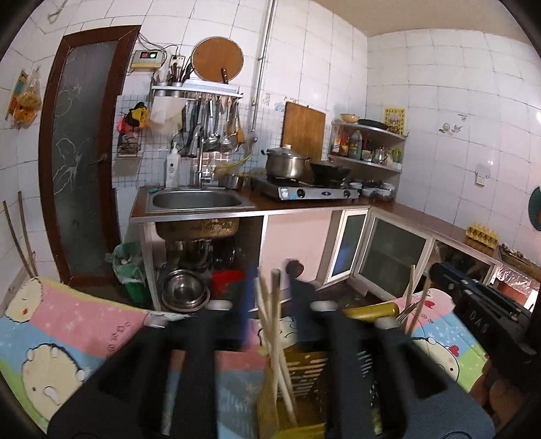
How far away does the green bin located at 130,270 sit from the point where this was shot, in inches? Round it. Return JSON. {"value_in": 36}
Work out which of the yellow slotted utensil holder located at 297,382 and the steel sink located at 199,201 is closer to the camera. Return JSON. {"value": "yellow slotted utensil holder"}
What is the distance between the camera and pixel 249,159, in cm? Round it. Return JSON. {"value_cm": 146}
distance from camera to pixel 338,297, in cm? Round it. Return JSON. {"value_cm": 152}
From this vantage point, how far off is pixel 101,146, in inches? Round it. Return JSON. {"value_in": 37}
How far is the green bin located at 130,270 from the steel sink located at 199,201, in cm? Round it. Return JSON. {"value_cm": 55}
